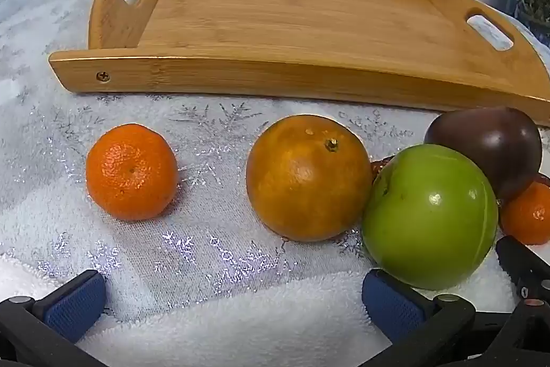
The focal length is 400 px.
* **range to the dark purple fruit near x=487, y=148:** 6.0 in
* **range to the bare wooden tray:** 11.7 in
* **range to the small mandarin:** 6.2 in
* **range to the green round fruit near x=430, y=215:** 5.1 in
